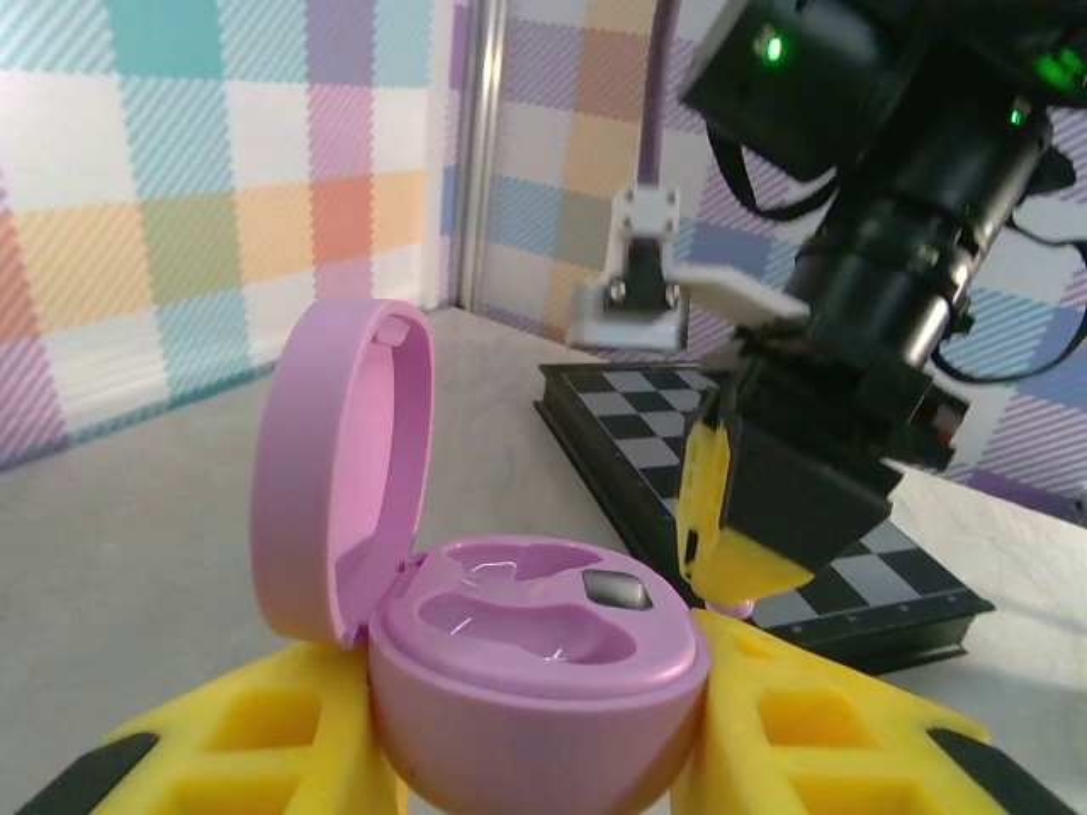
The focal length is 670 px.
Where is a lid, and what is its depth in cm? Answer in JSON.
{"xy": [308, 586], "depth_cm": 6.4}
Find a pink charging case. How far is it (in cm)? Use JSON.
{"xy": [537, 663], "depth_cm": 6.3}
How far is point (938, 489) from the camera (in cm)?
60.6
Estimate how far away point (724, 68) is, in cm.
21.6
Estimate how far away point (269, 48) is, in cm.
57.1
